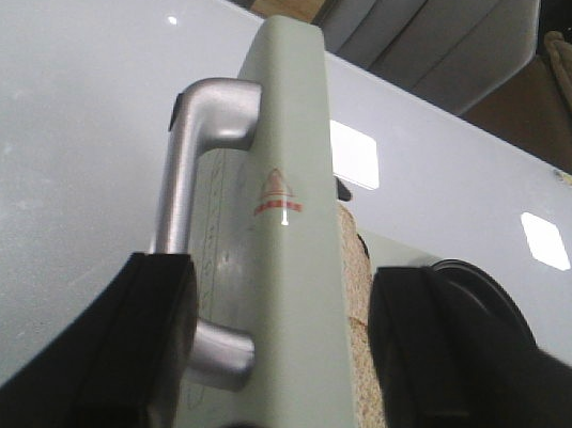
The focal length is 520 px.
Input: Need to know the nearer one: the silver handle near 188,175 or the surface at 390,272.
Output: surface at 390,272
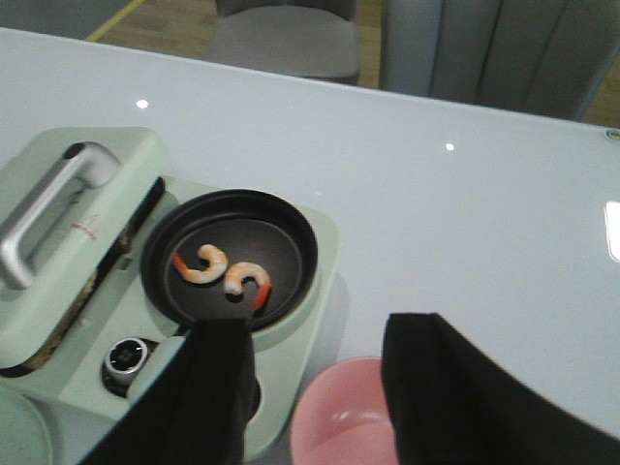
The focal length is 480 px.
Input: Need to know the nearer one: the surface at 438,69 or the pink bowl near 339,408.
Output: pink bowl near 339,408
